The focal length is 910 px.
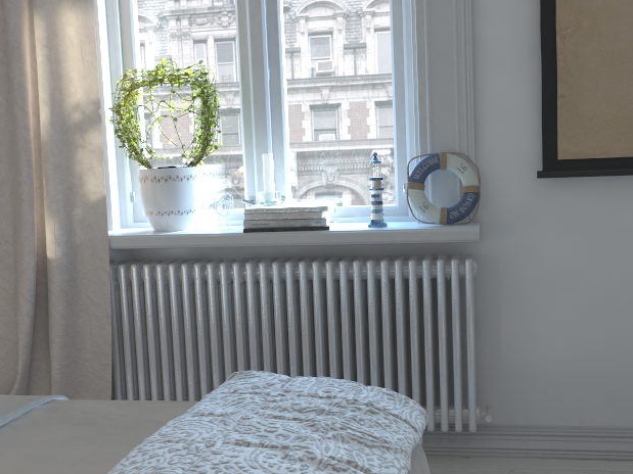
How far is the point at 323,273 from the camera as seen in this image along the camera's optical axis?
9.46 ft

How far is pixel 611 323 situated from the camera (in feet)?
9.30

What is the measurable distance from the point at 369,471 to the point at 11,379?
201cm

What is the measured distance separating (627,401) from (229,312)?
1298 mm

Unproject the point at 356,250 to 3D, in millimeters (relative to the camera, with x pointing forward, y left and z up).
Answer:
(2966, -131, -45)

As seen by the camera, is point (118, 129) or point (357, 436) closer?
point (357, 436)

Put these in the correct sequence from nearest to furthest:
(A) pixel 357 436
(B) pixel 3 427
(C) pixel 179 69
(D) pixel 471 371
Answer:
(A) pixel 357 436 < (B) pixel 3 427 < (D) pixel 471 371 < (C) pixel 179 69

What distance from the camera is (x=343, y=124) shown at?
3.05 m

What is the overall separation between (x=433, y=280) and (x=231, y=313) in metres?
0.66

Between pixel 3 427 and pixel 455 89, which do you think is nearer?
pixel 3 427

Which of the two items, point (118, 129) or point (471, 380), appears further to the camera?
point (118, 129)

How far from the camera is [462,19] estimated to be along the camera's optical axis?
2.80 metres

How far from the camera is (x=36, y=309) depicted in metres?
2.96

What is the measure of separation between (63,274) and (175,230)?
0.38m

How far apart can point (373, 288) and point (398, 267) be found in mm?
103

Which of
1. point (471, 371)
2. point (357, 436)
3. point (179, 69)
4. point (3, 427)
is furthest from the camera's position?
point (179, 69)

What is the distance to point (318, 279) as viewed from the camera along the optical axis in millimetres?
2852

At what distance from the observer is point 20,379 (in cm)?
287

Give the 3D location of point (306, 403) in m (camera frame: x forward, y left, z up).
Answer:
(1.49, 0.02, -0.27)

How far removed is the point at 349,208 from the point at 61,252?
3.11 feet

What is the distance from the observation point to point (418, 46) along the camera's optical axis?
2841mm

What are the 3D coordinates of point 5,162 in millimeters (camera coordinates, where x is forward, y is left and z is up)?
(2913, 997, 238)

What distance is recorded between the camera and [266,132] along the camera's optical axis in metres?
3.06
